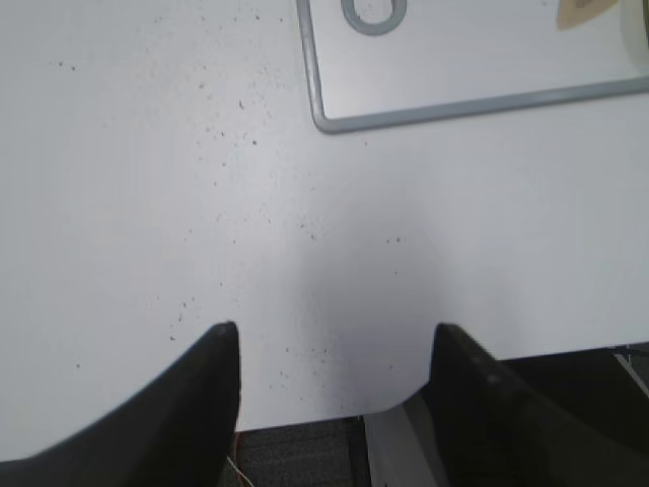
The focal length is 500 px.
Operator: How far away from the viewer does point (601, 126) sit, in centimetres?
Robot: 30.8 cm
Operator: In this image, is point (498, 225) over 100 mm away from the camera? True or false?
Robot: true
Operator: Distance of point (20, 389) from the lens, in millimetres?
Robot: 331 mm
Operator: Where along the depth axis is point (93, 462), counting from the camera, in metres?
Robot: 0.065 m
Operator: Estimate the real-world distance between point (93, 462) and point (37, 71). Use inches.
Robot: 12.9 in
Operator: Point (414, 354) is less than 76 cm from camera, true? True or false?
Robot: true
